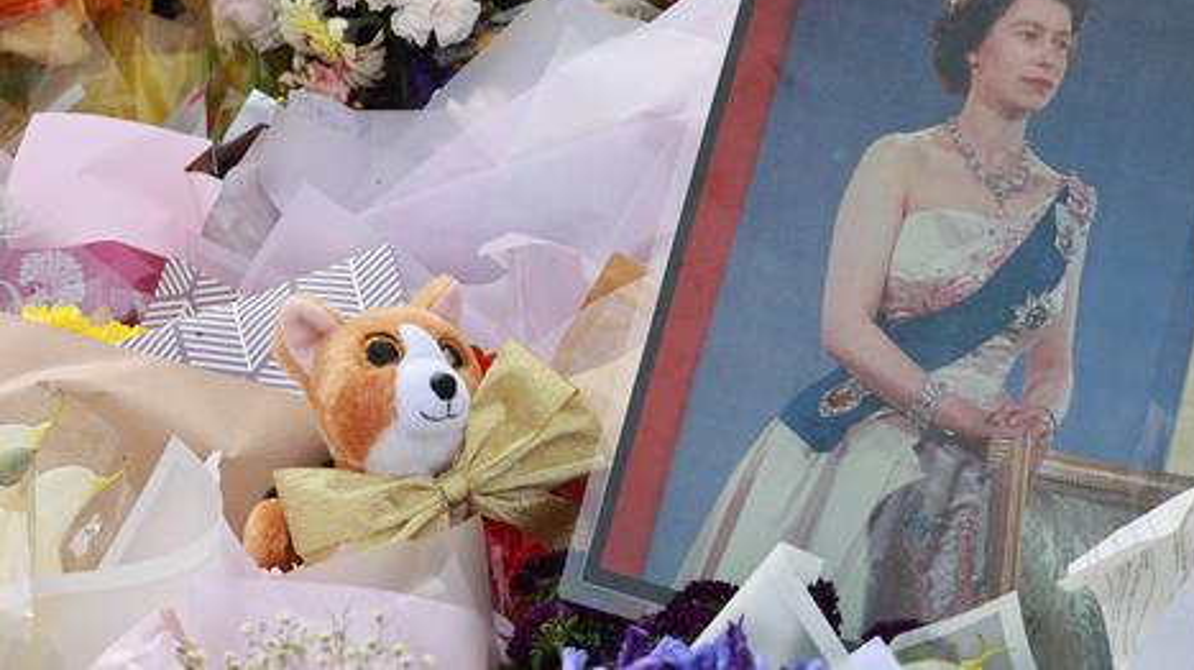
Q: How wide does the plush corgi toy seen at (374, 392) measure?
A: 0.11 m.
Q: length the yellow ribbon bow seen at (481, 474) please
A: 0.16 m.
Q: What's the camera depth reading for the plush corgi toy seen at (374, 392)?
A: 1.45 m.
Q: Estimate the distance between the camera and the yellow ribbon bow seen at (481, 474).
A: 1.46 m.
